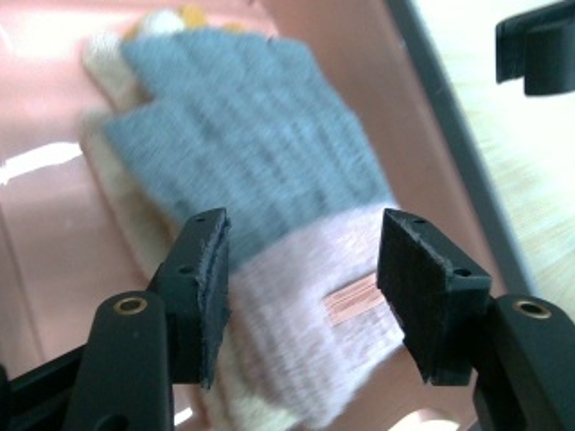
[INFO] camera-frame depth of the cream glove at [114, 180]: 0.170 meters
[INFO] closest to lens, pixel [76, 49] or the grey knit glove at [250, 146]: The grey knit glove at [250, 146]
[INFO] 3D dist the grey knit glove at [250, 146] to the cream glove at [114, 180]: 0.070 meters
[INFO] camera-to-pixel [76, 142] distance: 0.178 meters
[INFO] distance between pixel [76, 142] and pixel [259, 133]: 0.093 meters
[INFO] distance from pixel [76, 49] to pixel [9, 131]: 0.055 meters
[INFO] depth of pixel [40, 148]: 0.169 meters
